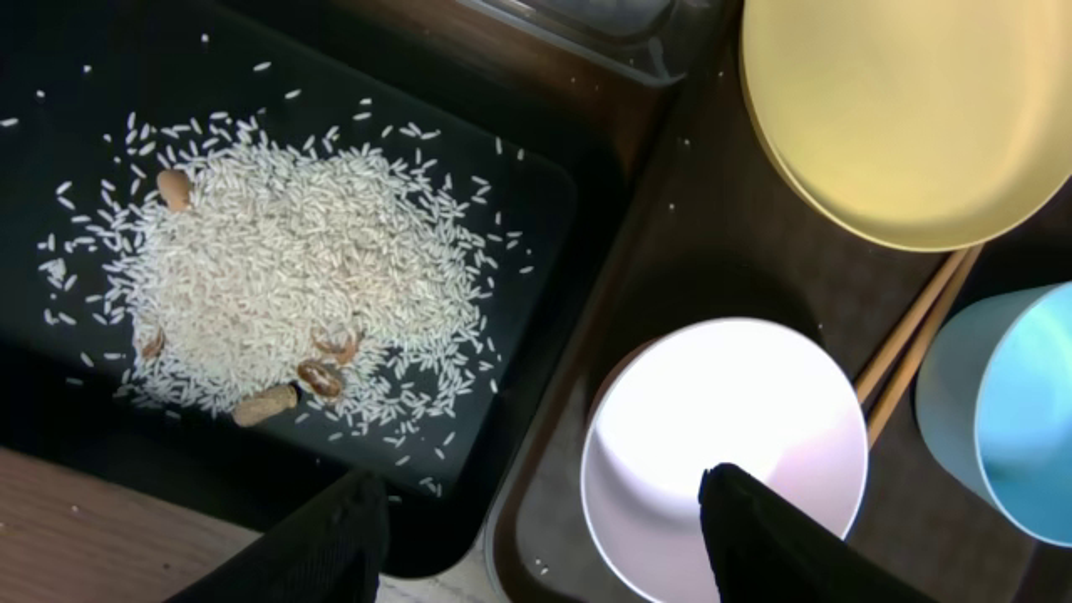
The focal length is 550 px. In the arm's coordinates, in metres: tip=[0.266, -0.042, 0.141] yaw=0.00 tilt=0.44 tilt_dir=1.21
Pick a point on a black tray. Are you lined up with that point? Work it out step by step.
Black tray: pixel (240, 474)
Where the gripper would land: (482, 361)
Gap right in the picture ≈ -0.099 m
Gap up in the picture ≈ -0.044 m
Picture right, in the arm's axes = (cos(yaw), sin(yaw)) = (cos(0.00), sin(0.00)) = (1.000, 0.000)
Picture up, in the arm's axes = (-sin(yaw), cos(yaw)) = (0.000, 1.000)
Move = gap right · picture right + gap up · picture up = -0.099 · (1.000, 0.000) + (-0.044) · (0.000, 1.000) = (-0.099, -0.044) m
Goal = tip + move = (0.266, -0.042) + (-0.099, -0.044) = (0.167, -0.086) m
Distance to move = √((-0.099)² + (-0.044)²) = 0.108 m
Lined up (within 0.02 m)? 0.108 ≥ 0.02, so no
